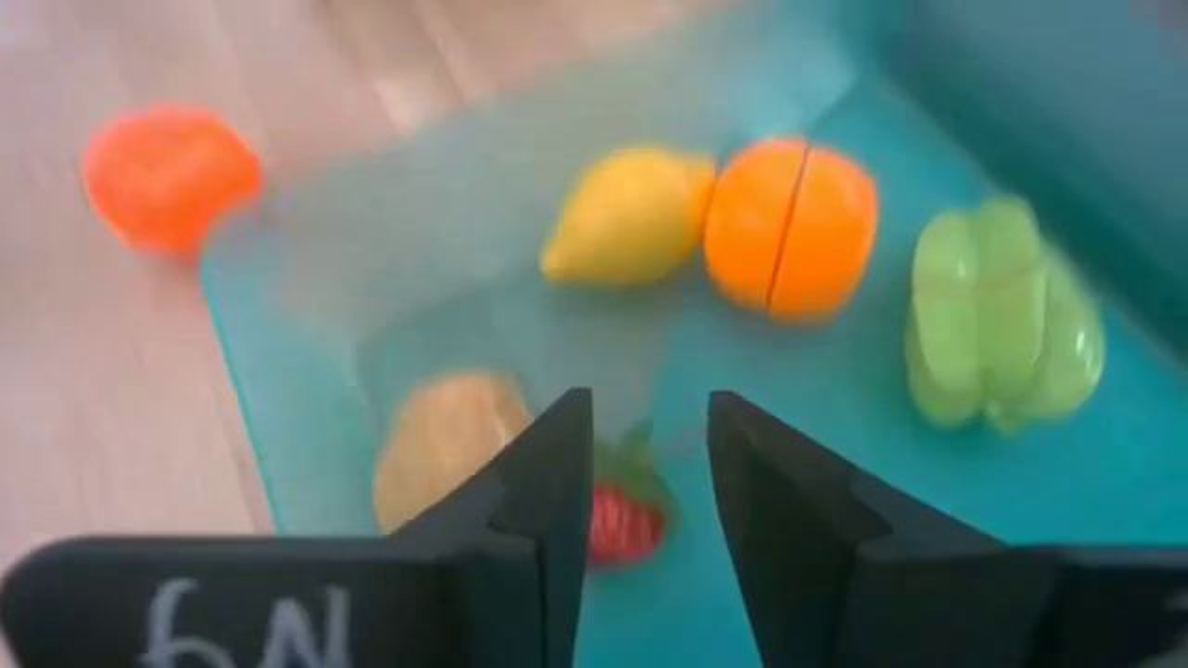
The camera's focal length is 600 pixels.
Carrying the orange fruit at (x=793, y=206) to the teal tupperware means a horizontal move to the right in the frame.
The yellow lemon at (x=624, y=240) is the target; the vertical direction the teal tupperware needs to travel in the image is down.
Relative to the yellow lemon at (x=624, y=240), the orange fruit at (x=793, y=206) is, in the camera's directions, 4.8 centimeters right, 0.8 centimeters up and 1.2 centimeters back.
